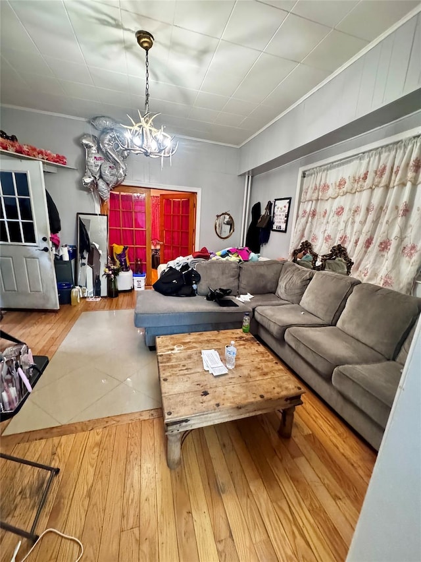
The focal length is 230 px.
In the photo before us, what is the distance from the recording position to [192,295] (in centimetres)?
292

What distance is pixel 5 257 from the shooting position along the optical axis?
3092 millimetres

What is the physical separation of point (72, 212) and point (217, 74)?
9.91 feet

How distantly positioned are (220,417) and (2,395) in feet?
3.48

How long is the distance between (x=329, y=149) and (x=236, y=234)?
2371 mm

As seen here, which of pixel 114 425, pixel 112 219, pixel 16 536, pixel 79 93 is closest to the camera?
pixel 16 536

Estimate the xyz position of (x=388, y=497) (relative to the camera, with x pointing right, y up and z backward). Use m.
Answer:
(0.52, -0.63, -0.66)

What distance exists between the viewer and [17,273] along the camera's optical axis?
314cm

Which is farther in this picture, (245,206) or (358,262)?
(245,206)

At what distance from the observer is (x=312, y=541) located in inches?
41.3

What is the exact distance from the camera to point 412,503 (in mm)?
589

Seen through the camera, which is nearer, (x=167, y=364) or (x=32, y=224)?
(x=167, y=364)

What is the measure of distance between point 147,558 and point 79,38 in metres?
3.61

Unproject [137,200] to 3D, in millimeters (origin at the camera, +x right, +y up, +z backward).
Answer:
(-1407, 1553, -4391)

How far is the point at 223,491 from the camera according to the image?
1.22 meters

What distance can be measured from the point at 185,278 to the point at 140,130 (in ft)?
5.52

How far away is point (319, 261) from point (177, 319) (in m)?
1.97

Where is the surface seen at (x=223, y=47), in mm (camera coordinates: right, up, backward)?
(120, 2077, -2023)

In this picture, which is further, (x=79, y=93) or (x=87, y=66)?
(x=79, y=93)

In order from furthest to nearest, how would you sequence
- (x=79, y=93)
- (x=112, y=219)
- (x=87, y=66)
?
1. (x=112, y=219)
2. (x=79, y=93)
3. (x=87, y=66)

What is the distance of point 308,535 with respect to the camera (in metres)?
1.07

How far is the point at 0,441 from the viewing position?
56.6 inches

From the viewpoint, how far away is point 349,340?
77.3 inches
